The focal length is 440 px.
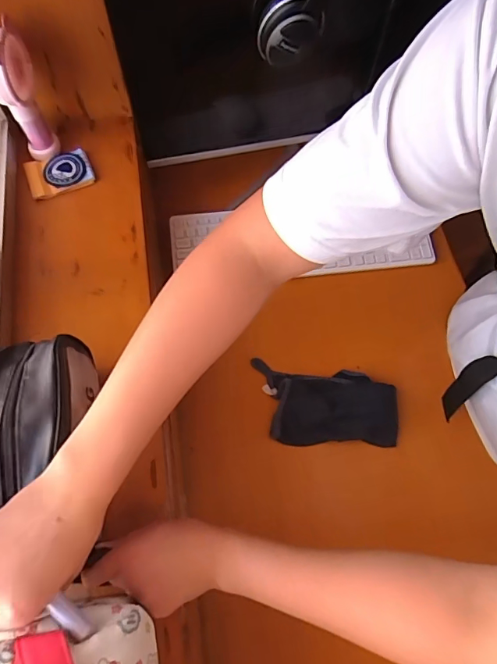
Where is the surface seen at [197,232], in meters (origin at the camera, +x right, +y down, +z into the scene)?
(-0.086, -0.165, 0.726)

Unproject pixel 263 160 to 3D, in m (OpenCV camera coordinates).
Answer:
(0.025, -0.287, 0.730)

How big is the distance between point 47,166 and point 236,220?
421 mm

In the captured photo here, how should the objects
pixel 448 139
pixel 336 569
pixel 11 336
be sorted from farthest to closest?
pixel 11 336 → pixel 336 569 → pixel 448 139

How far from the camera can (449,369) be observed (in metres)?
0.66

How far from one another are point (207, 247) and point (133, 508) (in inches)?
11.24

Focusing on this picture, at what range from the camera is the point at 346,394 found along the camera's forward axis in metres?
0.62

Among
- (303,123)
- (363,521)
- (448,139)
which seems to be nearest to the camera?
(448,139)

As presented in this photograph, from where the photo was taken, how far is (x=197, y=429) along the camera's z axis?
0.62m

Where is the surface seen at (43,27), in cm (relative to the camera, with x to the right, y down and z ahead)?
(-25.9, -38.4, 55.3)

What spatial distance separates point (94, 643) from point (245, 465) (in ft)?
1.03

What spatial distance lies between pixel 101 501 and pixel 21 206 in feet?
1.53

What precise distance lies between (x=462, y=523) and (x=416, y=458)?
0.321 ft

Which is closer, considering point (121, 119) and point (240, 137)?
point (121, 119)

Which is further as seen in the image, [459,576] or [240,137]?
[240,137]

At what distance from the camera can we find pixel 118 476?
340mm

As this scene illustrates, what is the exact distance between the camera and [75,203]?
2.016 ft

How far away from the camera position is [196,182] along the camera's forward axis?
738 mm

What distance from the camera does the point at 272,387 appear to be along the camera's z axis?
645 millimetres

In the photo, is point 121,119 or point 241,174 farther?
point 241,174

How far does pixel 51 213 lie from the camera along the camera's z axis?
611mm

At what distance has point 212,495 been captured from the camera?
0.59m

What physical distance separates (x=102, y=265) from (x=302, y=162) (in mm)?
347
